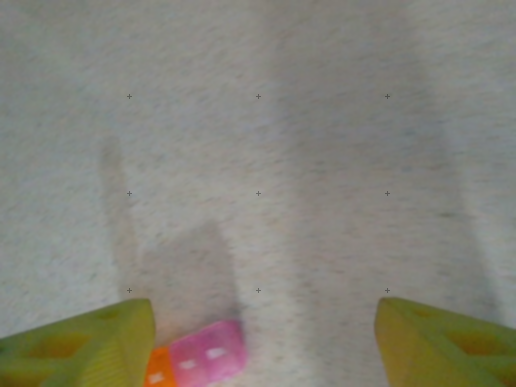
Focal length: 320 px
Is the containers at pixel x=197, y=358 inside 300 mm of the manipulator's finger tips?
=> Yes.
